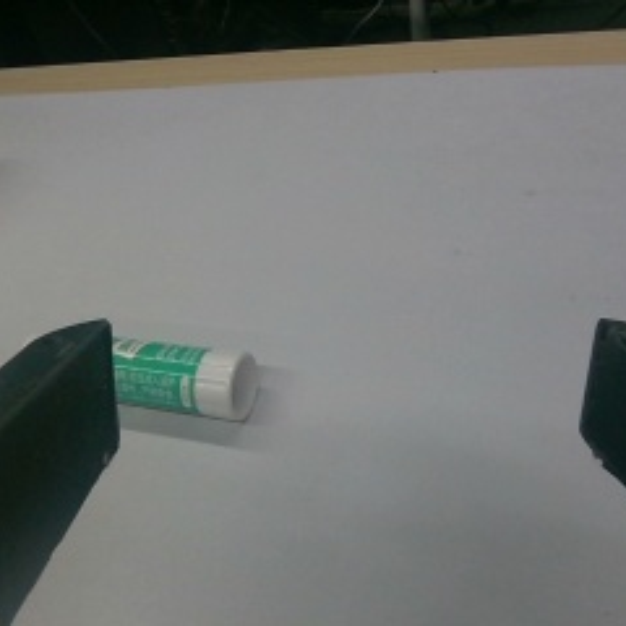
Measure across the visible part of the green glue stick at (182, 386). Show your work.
Real span ≈ 2.3 cm
Opposite edges: (179, 410), (188, 348)
Apparent span = √((188 - 179)² + (410 - 348)²) = 63 px
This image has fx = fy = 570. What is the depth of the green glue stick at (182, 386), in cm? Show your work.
Distance = focal length × real span / apparent span = 570 × 2.3 / 63 = 20.8 cm
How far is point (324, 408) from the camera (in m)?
0.212
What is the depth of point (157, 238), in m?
0.302
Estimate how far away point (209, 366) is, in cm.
20.3
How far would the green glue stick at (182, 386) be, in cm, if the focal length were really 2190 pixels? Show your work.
Distance = focal length × real span / apparent span = 2190 × 2.3 / 63 = 80.0 cm
